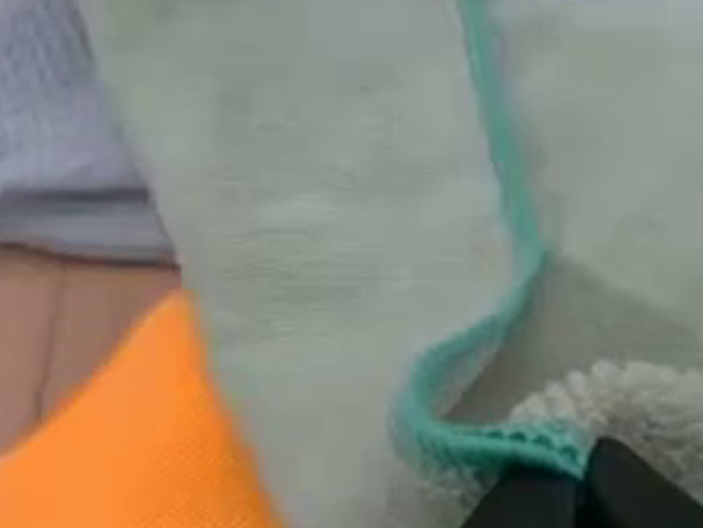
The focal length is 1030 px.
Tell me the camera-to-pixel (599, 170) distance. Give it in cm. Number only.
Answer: 28.3
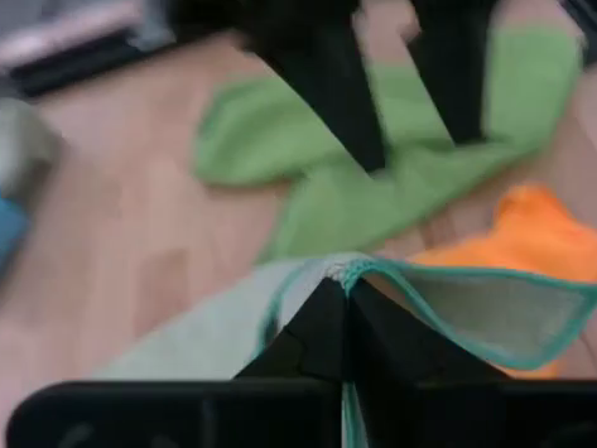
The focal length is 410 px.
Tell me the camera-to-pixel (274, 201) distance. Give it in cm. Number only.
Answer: 35.1
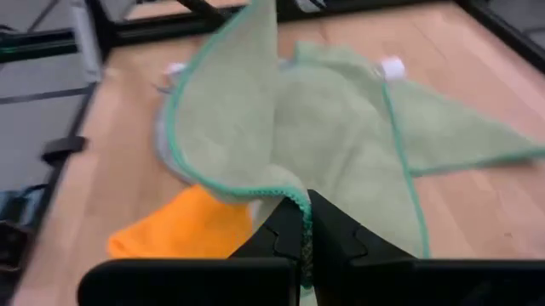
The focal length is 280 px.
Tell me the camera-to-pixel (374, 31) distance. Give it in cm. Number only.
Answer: 53.3
